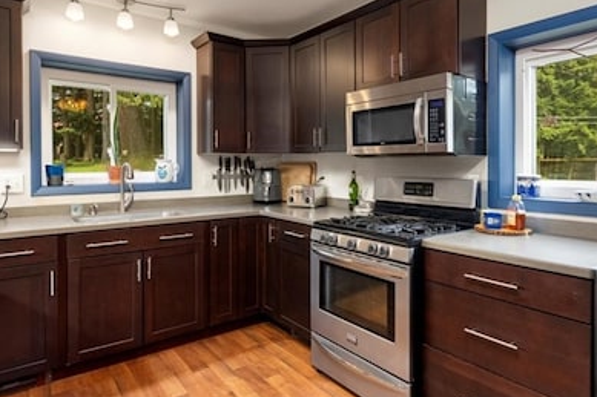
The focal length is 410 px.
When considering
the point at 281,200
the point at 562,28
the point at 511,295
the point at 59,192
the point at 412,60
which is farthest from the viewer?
the point at 281,200

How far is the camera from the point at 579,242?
1.87 metres

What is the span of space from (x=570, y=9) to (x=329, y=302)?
6.57ft

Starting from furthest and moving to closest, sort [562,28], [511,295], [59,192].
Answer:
[59,192] → [562,28] → [511,295]

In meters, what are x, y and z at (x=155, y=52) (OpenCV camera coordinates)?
(-1.14, -1.18, 3.19)

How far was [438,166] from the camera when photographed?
2.61 meters

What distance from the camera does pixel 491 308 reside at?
172 centimetres

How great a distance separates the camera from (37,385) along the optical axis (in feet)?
7.96

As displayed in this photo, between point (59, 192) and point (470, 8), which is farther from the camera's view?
point (59, 192)

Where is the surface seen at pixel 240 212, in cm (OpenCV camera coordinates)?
(-44, 9, 310)

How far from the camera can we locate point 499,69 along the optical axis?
222 cm

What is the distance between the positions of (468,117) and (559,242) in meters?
0.78

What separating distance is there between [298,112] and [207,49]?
2.93ft

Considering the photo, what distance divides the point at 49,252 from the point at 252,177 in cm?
175

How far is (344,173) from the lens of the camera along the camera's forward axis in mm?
3323

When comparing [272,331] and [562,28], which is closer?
[562,28]

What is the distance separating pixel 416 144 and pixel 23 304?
92.1 inches

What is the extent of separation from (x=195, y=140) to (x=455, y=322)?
2.47 metres

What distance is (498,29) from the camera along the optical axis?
86.6 inches

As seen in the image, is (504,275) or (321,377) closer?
(504,275)

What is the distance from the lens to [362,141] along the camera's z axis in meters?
2.66

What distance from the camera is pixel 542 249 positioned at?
1.73m

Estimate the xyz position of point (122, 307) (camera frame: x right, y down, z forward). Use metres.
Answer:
(-1.10, 0.66, 2.62)
